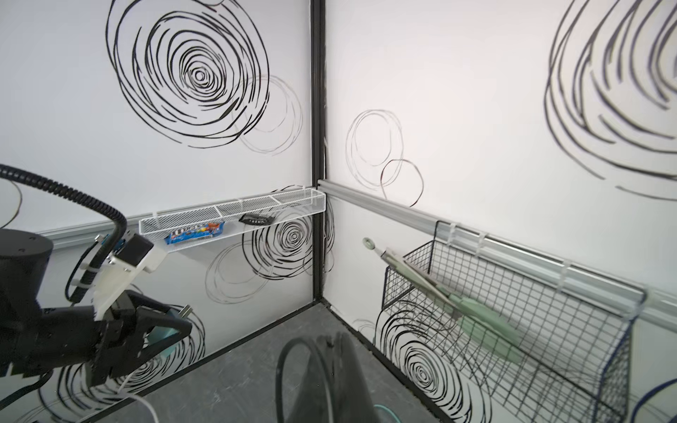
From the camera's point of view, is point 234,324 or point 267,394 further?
point 234,324

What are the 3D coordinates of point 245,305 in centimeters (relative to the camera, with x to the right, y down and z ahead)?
(-27.4, 28.9, 75.7)

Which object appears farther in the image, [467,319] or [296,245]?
[296,245]

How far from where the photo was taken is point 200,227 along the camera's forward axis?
535mm

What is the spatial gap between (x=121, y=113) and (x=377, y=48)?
554mm

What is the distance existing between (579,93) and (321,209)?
0.559m

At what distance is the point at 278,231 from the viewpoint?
0.765m

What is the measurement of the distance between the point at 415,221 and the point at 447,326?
25.2 centimetres

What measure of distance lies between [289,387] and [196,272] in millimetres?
369

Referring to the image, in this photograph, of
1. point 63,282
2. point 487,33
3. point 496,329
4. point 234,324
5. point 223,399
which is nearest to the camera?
point 496,329

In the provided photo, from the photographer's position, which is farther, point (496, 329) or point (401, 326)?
point (401, 326)

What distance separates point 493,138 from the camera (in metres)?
0.396

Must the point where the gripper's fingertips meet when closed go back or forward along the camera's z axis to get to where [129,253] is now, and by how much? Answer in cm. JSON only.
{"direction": "forward", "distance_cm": 19.2}

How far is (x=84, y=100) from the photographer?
0.434 m

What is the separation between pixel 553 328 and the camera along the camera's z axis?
362 millimetres

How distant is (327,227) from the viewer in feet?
2.822

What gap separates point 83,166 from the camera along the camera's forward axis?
1.494 feet

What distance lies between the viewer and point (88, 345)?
256mm

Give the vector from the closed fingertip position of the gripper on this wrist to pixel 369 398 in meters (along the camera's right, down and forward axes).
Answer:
(0.011, -0.004, -0.033)

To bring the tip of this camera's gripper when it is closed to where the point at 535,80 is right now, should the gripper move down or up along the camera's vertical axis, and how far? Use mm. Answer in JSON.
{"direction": "up", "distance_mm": 226}

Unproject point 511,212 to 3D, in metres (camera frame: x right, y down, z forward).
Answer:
(0.302, 0.005, 0.395)

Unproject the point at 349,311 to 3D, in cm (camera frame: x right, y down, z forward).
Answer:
(6.4, 33.3, 82.2)

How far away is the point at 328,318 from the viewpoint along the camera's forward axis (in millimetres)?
801

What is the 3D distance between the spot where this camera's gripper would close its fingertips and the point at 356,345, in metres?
0.703

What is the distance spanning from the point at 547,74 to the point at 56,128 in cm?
80.2

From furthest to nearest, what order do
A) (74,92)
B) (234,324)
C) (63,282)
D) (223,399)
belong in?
(234,324) → (223,399) → (63,282) → (74,92)

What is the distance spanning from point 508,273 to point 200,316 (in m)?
0.751
